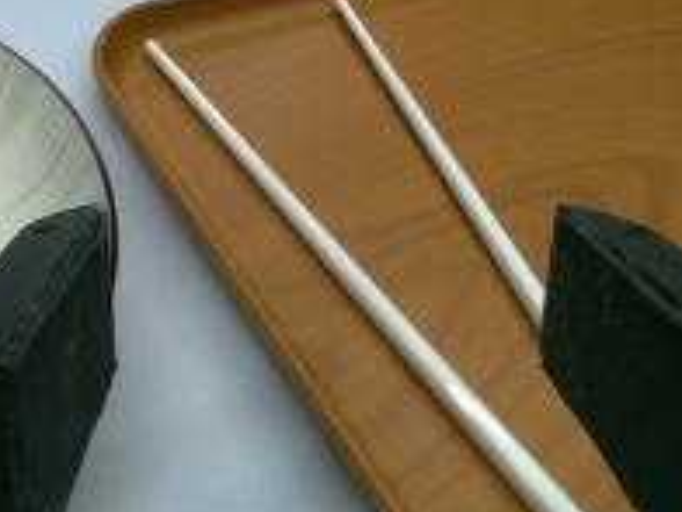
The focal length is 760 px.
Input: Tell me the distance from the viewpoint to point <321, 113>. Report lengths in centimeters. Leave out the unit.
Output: 23.4
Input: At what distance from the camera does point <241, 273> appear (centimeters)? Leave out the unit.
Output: 18.7
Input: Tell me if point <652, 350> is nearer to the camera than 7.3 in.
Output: yes
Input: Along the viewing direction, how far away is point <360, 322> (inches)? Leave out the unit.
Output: 7.4
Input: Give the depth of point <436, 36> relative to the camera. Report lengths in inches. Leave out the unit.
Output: 10.9
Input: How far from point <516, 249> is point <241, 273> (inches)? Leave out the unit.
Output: 3.1
